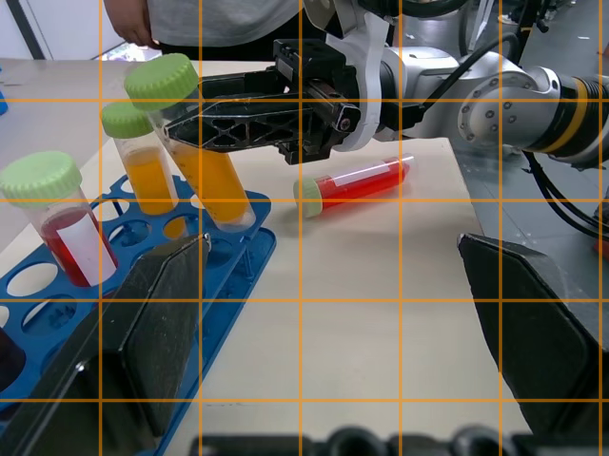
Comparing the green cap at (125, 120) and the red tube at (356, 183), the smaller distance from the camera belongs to the green cap.
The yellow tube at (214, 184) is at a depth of 23.5 cm.
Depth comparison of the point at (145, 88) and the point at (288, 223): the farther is the point at (288, 223).
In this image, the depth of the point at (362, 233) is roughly 31.4 cm.
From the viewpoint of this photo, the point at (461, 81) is 24.0 cm away.
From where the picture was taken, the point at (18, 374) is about 18.2 cm away.
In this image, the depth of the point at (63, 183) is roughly 18.8 cm.
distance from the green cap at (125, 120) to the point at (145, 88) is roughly 4.6 cm
